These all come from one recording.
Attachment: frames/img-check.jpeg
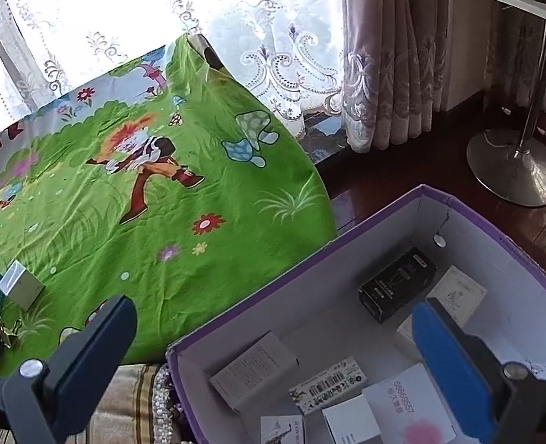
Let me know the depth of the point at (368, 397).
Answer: 28.2 centimeters
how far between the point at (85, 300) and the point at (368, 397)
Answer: 30.6 centimeters
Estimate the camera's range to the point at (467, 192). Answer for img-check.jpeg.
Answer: 104.5 centimeters
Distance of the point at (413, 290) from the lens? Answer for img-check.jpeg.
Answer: 34.0 centimeters
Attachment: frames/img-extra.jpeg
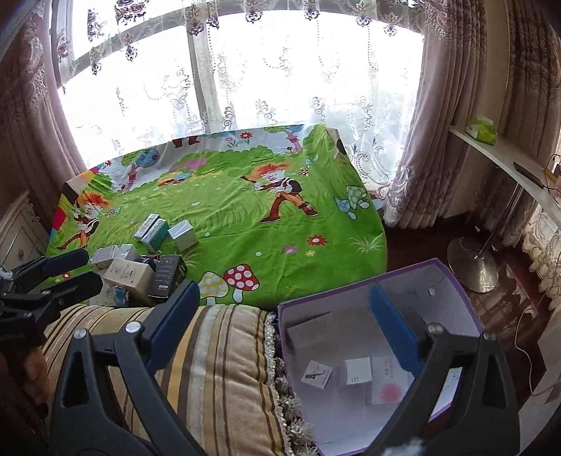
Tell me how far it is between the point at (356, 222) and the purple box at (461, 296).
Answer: 25.2 centimeters
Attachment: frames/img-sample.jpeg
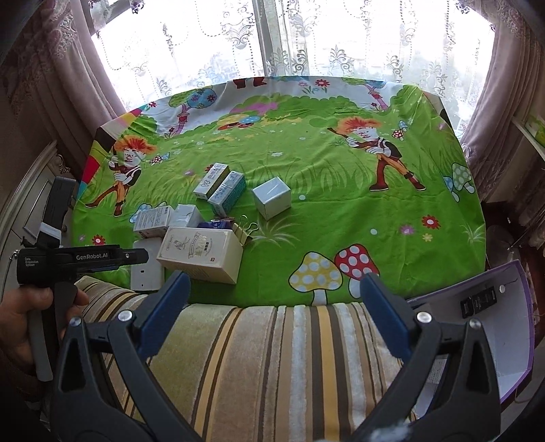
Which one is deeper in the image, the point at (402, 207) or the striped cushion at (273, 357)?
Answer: the point at (402, 207)
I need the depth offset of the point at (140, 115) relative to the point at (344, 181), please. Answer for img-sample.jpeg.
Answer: 18.1 centimeters
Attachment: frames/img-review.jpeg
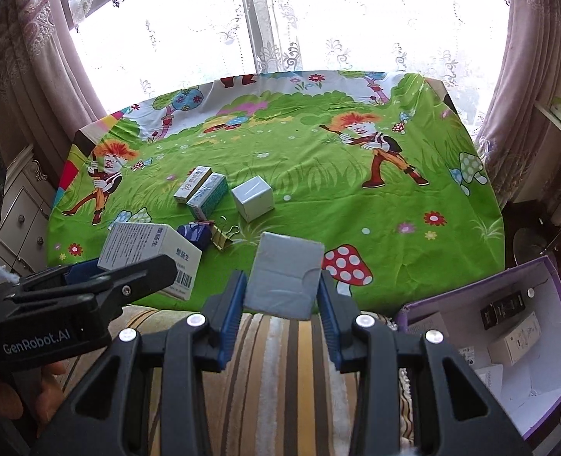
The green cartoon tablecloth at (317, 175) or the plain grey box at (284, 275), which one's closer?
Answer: the plain grey box
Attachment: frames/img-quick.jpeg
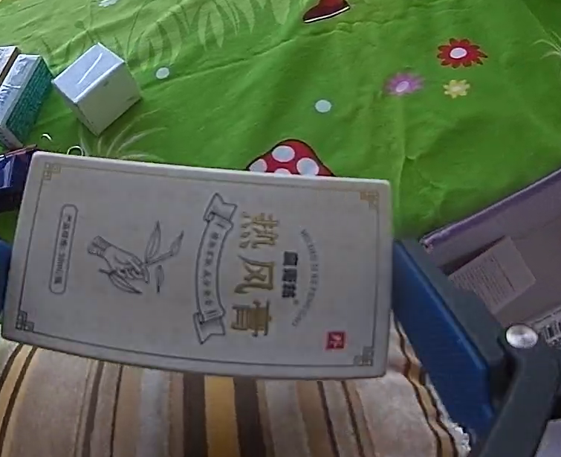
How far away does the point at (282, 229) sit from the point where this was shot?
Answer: 11.1 centimeters
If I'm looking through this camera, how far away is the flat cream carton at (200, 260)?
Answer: 10.7 centimeters
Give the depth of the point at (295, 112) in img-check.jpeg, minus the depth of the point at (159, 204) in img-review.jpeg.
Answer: 68.8 centimeters
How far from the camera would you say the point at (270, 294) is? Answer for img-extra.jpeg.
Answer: 32.5 centimeters
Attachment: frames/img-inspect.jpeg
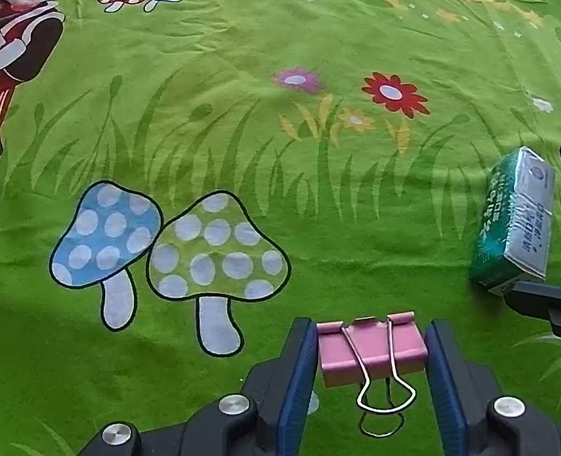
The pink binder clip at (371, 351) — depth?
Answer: 11.2 centimeters
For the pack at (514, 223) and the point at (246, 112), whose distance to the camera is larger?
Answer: the point at (246, 112)
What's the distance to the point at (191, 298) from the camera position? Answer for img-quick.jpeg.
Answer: 10.5 centimeters
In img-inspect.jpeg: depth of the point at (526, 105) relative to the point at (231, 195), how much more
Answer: 6.0 centimeters
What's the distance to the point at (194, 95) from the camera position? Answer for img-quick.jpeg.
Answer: 30.0 centimeters
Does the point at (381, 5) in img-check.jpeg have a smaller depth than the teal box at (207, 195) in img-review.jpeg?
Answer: no
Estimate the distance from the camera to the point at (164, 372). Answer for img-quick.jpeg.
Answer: 16.3 centimeters
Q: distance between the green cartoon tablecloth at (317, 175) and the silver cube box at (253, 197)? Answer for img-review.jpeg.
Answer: 12.4 centimeters
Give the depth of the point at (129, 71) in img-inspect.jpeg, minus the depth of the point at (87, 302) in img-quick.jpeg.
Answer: 10.2 centimeters
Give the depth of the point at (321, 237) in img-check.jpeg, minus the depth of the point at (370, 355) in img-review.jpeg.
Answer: 25.9 centimeters
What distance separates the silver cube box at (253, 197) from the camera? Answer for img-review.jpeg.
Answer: 29.3 centimeters
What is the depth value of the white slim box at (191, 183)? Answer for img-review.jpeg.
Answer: 36.7 centimeters
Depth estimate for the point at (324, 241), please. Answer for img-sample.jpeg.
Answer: 27.4 centimeters
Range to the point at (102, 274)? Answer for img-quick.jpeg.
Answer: 10.3 centimeters
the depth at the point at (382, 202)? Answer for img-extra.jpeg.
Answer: 117.7 centimeters
